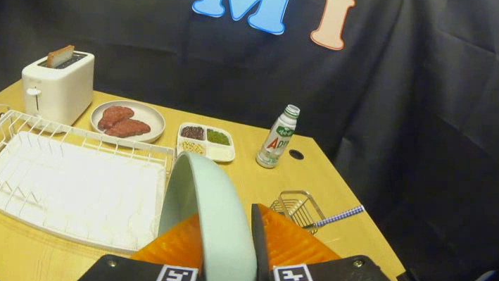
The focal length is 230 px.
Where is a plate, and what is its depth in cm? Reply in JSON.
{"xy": [219, 152], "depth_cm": 57.6}
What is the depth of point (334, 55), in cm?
92.6
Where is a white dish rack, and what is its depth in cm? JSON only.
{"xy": [79, 184], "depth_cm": 33.4}
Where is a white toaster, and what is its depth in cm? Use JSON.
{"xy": [56, 85], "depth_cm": 35.8}
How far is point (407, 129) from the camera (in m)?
0.794
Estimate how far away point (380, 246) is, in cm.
38.5
